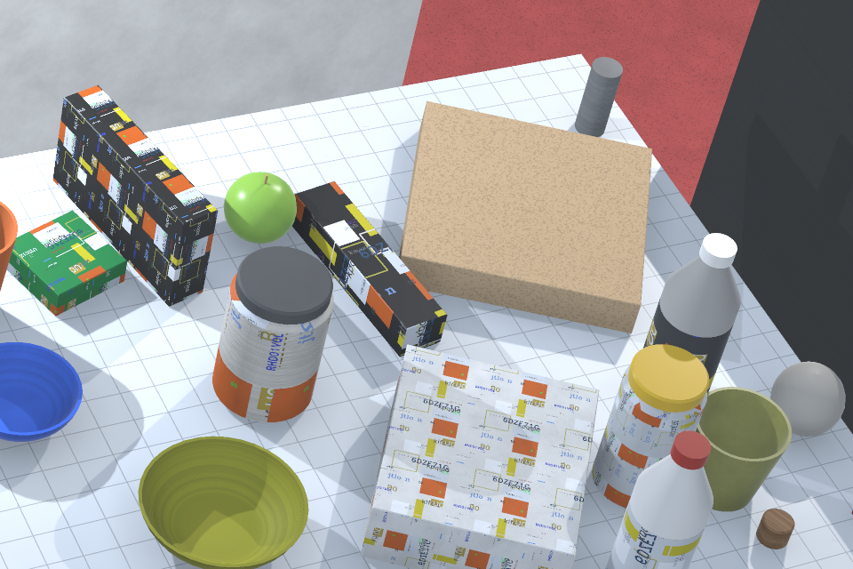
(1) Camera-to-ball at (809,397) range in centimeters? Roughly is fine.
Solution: 262 centimeters.
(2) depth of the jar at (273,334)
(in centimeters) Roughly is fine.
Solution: 248 centimeters.
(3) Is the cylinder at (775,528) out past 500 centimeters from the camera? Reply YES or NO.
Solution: NO.
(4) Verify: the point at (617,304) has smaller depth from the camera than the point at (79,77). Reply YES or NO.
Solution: YES.
